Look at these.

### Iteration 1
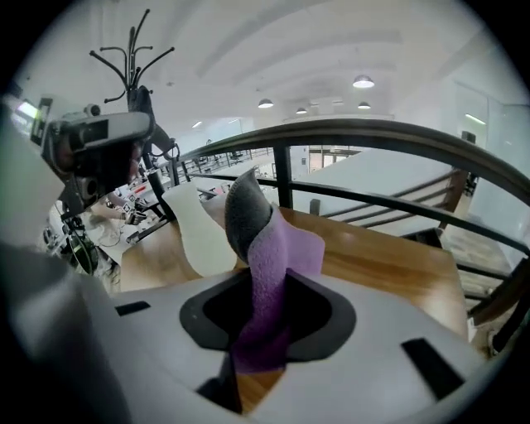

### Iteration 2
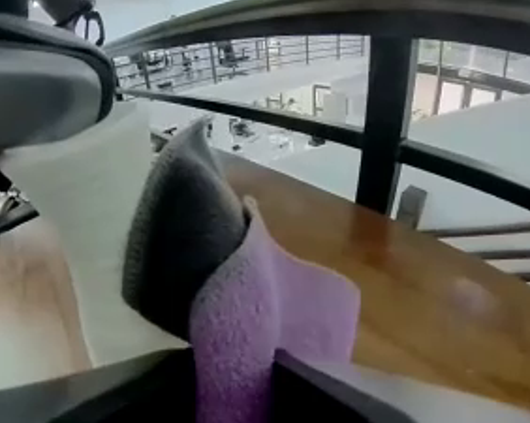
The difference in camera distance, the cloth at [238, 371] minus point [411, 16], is -19.0 cm.
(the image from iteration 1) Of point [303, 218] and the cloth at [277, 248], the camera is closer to the cloth at [277, 248].
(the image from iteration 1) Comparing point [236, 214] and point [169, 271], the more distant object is point [169, 271].
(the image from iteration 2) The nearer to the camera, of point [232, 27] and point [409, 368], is point [409, 368].
